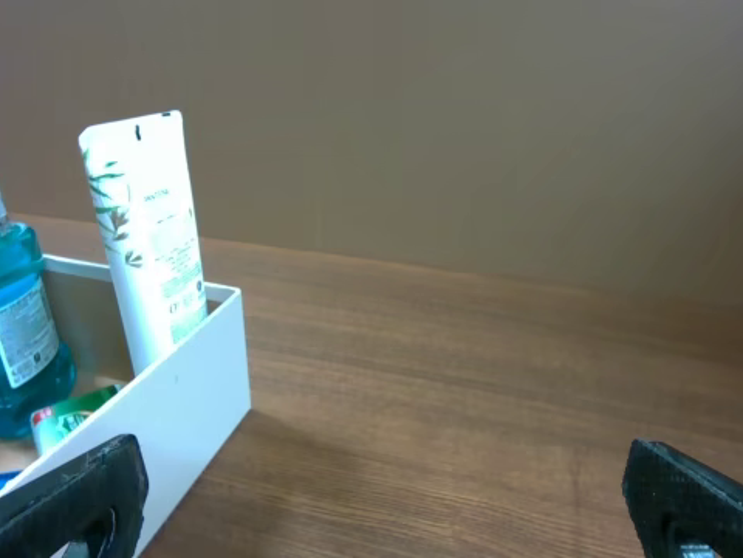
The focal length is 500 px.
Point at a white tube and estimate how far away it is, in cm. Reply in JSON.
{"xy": [132, 148], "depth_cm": 25.6}
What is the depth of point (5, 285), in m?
0.30
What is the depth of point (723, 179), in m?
0.52
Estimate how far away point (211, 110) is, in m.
0.60
